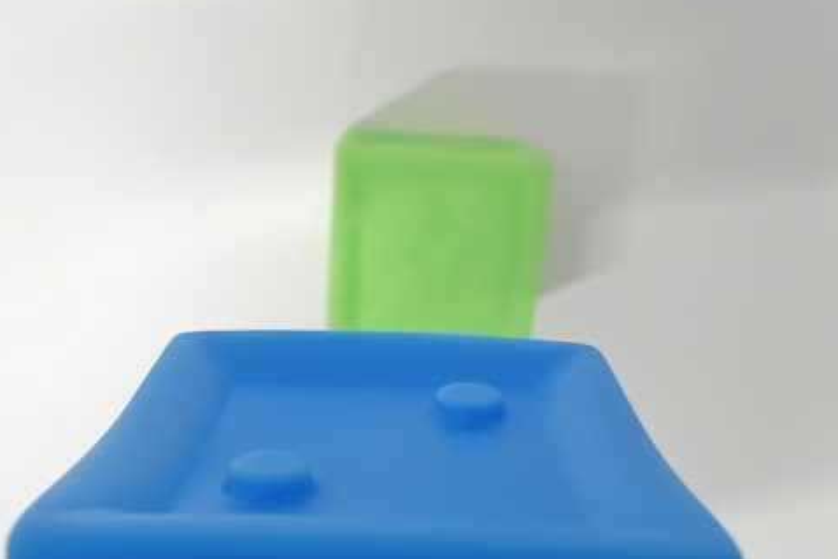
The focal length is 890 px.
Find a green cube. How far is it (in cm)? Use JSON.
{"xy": [439, 214], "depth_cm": 22.1}
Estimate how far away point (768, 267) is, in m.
0.27
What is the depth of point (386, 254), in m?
0.22
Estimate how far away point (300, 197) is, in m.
0.27
